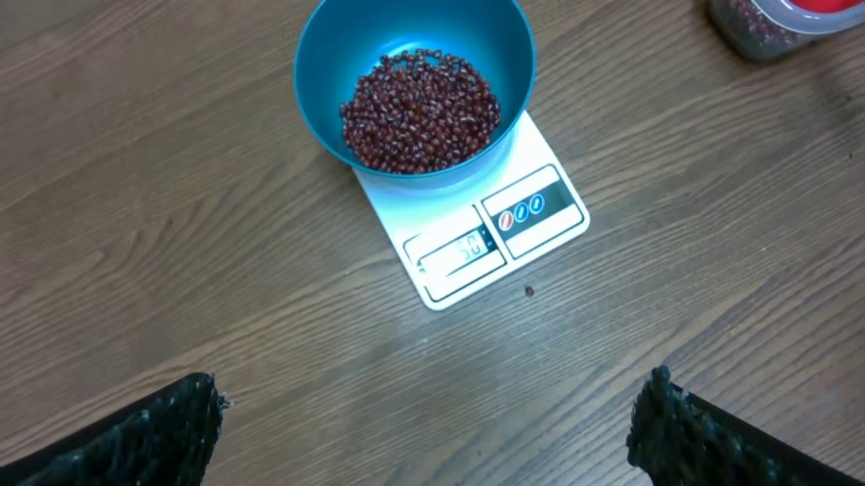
The gap from the gripper tips to the white scale at (476,224) is around 27.0 cm.
In the wrist view, the vertical jog that puts the tool tip in line with the blue bowl at (358,29) is 7.3 cm up.
The lateral correction needed for the blue bowl at (358,29) is to the left.
Depth-wise, along the approach, the blue bowl at (358,29) lies in front of the fingers by 31.9 cm.
